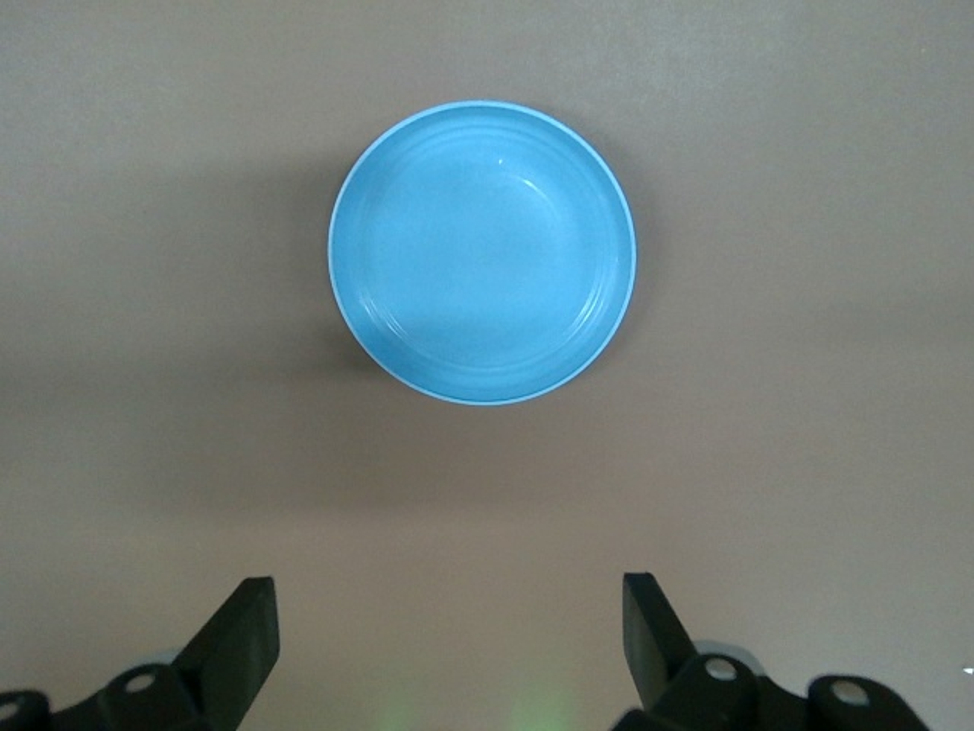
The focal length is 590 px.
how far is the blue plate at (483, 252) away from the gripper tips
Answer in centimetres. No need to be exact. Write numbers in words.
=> Twenty-seven centimetres.
